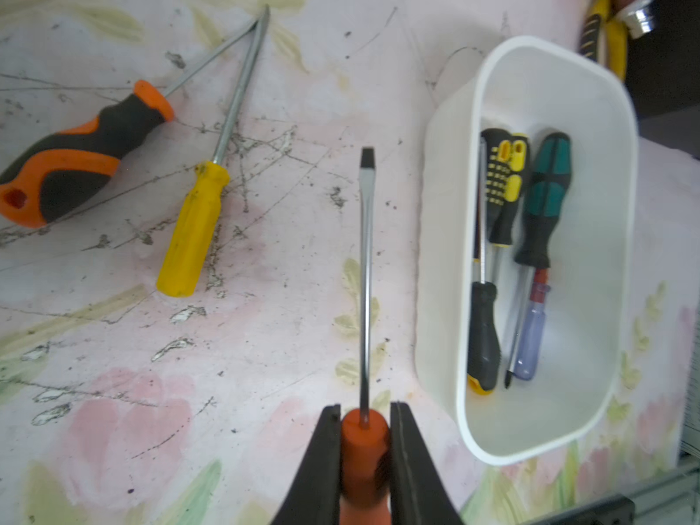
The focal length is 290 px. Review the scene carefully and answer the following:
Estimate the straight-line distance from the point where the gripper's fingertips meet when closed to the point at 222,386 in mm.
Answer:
121

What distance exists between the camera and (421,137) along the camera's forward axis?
0.218m

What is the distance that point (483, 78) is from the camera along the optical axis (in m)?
0.152

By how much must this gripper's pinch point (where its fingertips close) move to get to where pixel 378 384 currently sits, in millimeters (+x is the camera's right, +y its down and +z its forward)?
(17, 37, 126)

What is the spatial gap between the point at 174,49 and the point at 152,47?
1.0 centimetres

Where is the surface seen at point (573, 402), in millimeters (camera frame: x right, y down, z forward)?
(180, 105, 229)

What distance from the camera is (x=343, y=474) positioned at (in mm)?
71

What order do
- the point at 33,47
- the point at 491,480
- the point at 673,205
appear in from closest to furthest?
the point at 33,47 → the point at 491,480 → the point at 673,205

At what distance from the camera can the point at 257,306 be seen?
0.186m

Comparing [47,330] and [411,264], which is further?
[411,264]

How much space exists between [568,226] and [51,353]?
1.186 feet

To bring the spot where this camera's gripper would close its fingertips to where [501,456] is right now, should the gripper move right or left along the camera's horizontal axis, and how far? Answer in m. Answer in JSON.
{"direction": "right", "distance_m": 0.089}

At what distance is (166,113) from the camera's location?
0.150 meters

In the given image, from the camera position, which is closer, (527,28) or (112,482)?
(112,482)

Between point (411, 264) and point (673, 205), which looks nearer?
point (411, 264)

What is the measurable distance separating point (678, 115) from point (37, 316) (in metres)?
0.493

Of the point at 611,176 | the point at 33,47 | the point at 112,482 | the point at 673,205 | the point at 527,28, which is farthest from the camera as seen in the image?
the point at 673,205

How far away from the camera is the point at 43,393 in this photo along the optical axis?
0.153 m

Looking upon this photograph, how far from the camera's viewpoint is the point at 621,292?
0.218m

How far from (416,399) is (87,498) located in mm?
205

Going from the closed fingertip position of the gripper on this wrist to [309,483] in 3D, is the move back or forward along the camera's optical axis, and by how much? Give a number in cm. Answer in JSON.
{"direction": "back", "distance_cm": 3.6}

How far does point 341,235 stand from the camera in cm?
20.2

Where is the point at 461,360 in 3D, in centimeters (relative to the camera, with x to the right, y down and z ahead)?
(6.2, 5.1, 16.2)

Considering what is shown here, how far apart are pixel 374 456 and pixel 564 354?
0.844 feet

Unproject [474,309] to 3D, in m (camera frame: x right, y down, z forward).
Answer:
(0.094, 0.033, 0.219)

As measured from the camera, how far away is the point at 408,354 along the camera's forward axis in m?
0.230

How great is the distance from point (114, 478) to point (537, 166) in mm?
347
